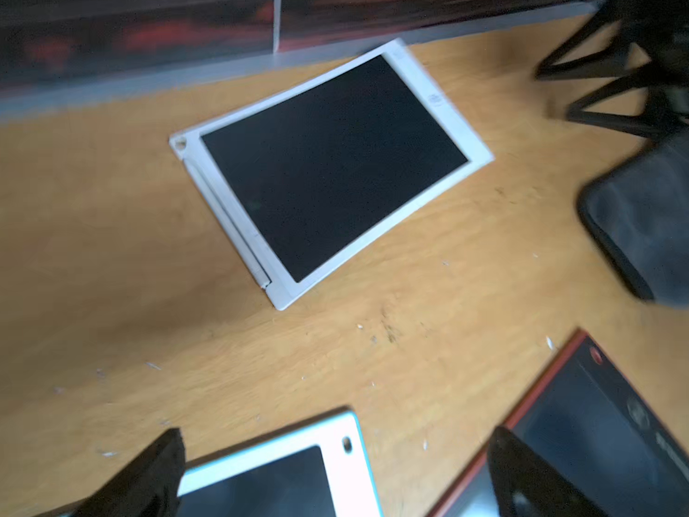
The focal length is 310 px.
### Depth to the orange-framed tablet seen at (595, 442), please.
About 250 mm.

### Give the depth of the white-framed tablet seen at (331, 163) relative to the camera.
About 273 mm.

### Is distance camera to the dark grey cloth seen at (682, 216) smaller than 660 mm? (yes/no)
Yes.

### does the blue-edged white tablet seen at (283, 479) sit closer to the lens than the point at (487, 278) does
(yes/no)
Yes.

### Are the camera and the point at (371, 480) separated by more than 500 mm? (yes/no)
No.

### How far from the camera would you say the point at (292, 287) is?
About 231 mm.

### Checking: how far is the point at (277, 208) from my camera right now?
About 248 mm.

